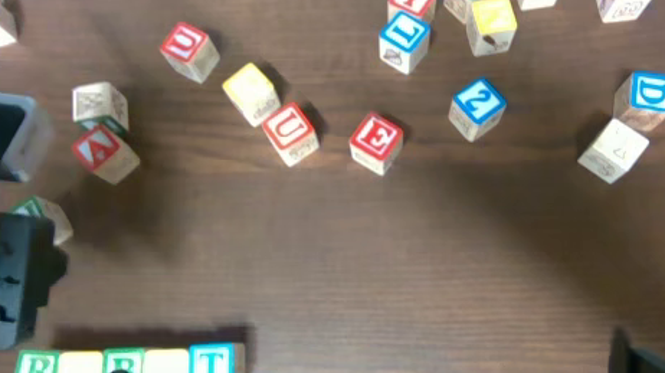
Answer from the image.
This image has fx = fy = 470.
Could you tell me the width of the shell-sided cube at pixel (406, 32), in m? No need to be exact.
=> Close to 0.04 meters.
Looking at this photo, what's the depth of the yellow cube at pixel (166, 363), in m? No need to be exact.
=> The yellow cube at pixel (166, 363) sits about 0.31 meters away.
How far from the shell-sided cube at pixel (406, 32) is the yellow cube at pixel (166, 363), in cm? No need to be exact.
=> About 30 centimeters apart.
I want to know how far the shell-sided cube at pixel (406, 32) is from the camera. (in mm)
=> The camera is 363 millimeters from the shell-sided cube at pixel (406, 32).
